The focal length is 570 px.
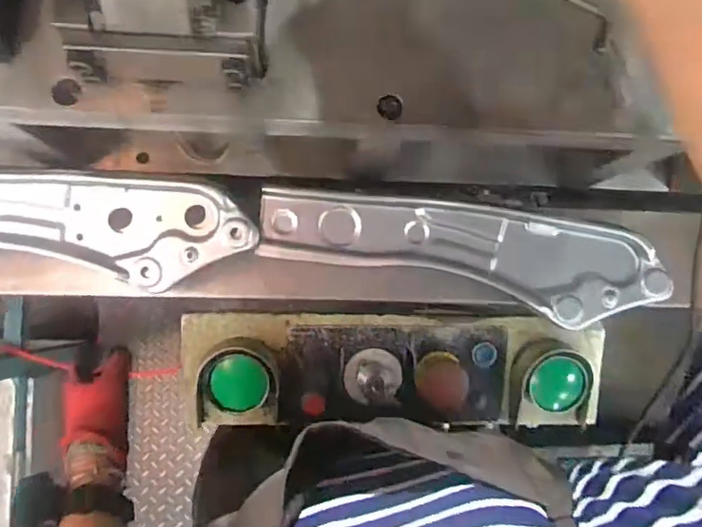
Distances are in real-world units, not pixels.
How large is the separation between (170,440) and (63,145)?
1.457ft

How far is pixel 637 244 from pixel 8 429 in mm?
1059

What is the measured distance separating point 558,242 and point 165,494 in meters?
0.630

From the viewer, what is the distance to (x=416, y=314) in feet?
2.193

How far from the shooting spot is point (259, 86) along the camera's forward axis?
606 mm

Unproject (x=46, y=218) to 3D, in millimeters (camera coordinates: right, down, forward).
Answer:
(-308, -46, 576)

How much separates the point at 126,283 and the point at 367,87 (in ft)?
1.074

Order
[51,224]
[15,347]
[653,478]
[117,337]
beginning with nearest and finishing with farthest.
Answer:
1. [653,478]
2. [51,224]
3. [15,347]
4. [117,337]

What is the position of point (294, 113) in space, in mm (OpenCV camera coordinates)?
(-62, -165, 628)

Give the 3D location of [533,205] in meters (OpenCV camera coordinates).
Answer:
(0.232, -0.073, 0.725)

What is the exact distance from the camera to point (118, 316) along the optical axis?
1.370m

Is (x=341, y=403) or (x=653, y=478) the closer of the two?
(x=653, y=478)

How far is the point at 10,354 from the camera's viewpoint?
3.361 feet

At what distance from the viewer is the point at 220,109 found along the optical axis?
605 mm

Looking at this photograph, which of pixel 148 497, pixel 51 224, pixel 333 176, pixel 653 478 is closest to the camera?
pixel 653 478

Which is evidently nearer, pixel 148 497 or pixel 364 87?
pixel 364 87

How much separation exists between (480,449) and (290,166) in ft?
1.319

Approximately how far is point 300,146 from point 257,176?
59 mm

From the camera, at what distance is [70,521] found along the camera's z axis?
1.691 feet

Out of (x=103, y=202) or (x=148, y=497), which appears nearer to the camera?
(x=103, y=202)

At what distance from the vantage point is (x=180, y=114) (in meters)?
0.586

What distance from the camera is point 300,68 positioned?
1.993 ft

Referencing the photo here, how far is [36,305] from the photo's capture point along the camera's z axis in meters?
1.096
